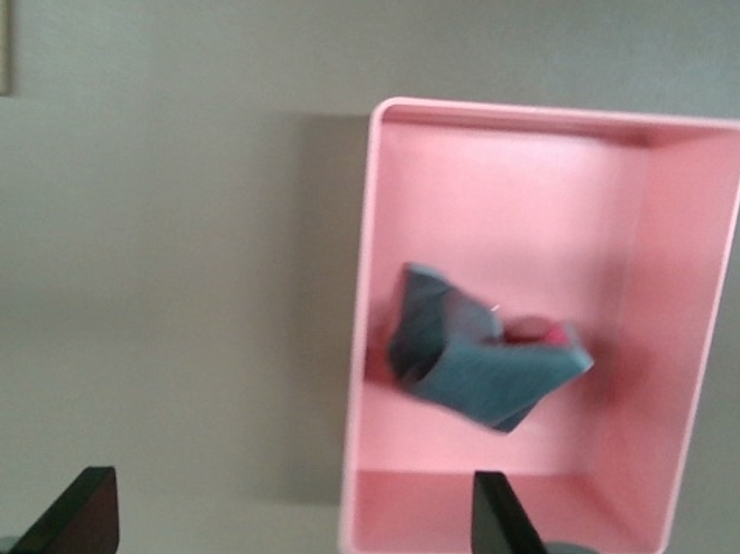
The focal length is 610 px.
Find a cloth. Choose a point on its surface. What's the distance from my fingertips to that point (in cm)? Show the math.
Where the fingertips would meet: pixel (301, 484), depth ~ 16.4 cm
Cloth: pixel (481, 364), depth ~ 40.3 cm
Ahead = object depth - fingertip depth = 40.3 - 16.4 = 23.9 cm
Right of the fingertips ~ 10.5 cm
Down from the fingertips ~ 0.7 cm
Distance = sqrt(ahead**2 + right**2 + down**2) = sqrt(23.9**2 + 10.5**2 + 0.7**2) = 26.1 cm
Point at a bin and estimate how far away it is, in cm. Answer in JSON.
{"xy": [697, 294], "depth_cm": 42.6}
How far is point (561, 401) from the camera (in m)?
0.53
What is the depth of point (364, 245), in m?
0.40
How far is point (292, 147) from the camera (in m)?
0.47
